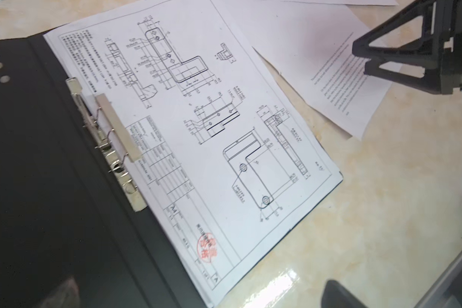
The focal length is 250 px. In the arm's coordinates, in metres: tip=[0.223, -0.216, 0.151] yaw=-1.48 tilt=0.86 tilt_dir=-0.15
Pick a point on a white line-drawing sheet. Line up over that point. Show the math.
White line-drawing sheet: at (216, 143)
Where the gripper would land: (152, 273)
Offset right in the picture ≈ 0.063 m
Offset up in the picture ≈ 0.119 m
Picture right, in the arm's axes = (cos(yaw), sin(yaw)) = (cos(-1.48), sin(-1.48)) = (0.091, -0.996)
Picture up, in the arm's axes = (-sin(yaw), cos(yaw)) = (0.996, 0.091)
Move = offset right × picture right + offset up × picture up = 0.063 × (0.091, -0.996) + 0.119 × (0.996, 0.091) = (0.124, -0.052) m
Target = tip + move = (0.223, -0.216) + (0.124, -0.052) = (0.347, -0.268) m
Length of the move = √(0.124² + (-0.052)²) = 0.134 m
Lined up before the move (within 0.02 m)? 0.134 ≥ 0.02, so no
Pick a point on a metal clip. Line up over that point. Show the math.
Metal clip: at (115, 135)
Where the gripper would land: (152, 273)
Offset right in the picture ≈ -0.041 m
Offset up in the picture ≈ 0.110 m
Picture right, in the arm's axes = (cos(yaw), sin(yaw)) = (cos(-1.48), sin(-1.48)) = (0.091, -0.996)
Picture up, in the arm's axes = (-sin(yaw), cos(yaw)) = (0.996, 0.091)
Move = offset right × picture right + offset up × picture up = -0.041 × (0.091, -0.996) + 0.110 × (0.996, 0.091) = (0.106, 0.051) m
Target = tip + move = (0.223, -0.216) + (0.106, 0.051) = (0.329, -0.165) m
Length of the move = √(0.106² + 0.051²) = 0.118 m
Lined up before the move (within 0.02 m)? 0.118 ≥ 0.02, so no
